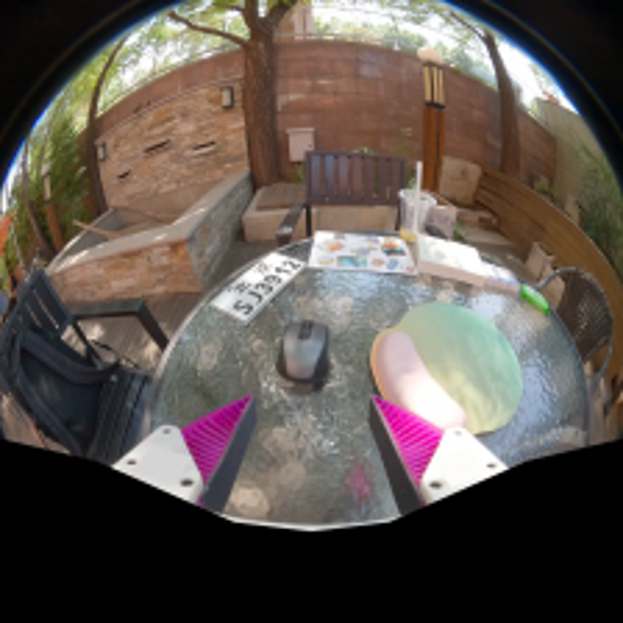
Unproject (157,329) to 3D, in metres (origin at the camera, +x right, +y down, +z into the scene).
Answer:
(-0.429, 0.052, 0.576)

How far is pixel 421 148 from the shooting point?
254.8cm

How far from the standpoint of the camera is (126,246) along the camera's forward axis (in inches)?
51.79

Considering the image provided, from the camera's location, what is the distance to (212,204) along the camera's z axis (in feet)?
5.537

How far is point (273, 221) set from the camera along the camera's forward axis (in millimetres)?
1979

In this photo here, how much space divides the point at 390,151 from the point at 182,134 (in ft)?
9.150

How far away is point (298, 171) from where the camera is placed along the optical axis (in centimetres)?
279.6

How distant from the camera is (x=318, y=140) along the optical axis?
8.445 ft

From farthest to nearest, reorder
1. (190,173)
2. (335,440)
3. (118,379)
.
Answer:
(190,173), (118,379), (335,440)

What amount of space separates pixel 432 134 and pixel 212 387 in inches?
91.19

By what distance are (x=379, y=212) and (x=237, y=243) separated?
1.321 metres

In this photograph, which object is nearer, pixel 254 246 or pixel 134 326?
pixel 134 326

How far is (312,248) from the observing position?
1.620 feet

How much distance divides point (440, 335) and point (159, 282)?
1783 mm

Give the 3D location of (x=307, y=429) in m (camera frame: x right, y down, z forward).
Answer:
(-0.005, 0.124, 0.233)

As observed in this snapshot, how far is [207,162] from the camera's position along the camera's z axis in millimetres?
2501

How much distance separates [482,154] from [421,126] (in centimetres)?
115.7

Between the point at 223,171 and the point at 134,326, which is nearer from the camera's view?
the point at 134,326

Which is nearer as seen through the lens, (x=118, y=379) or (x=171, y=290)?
(x=118, y=379)

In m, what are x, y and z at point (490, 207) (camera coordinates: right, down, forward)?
(2.531, -1.463, 2.481)

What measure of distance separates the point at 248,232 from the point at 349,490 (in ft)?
7.015

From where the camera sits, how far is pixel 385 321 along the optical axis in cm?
34.3

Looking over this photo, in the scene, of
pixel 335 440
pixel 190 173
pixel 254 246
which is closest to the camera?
pixel 335 440
